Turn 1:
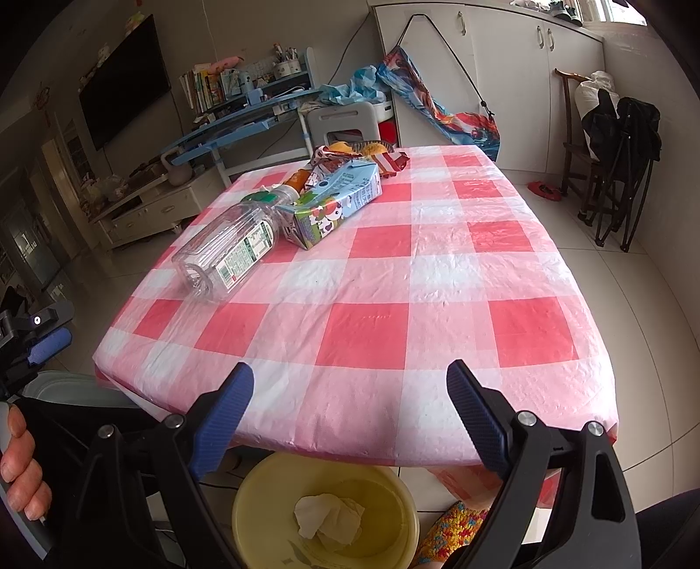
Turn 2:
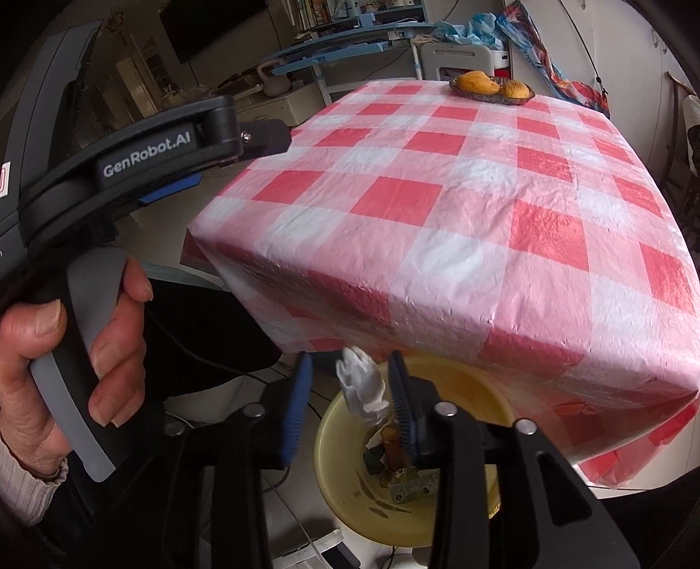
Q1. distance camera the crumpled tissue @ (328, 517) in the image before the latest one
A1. 339 mm

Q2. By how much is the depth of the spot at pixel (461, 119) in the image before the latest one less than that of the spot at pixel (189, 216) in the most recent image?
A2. 385 mm

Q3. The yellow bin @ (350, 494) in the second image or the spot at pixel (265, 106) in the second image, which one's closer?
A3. the yellow bin @ (350, 494) in the second image

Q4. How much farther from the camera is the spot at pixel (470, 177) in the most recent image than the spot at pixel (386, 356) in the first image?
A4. 25 mm

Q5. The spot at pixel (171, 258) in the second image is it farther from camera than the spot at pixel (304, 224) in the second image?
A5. yes

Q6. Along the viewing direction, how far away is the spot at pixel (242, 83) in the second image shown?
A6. 1243 mm

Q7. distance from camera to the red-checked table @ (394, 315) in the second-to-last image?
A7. 178 mm

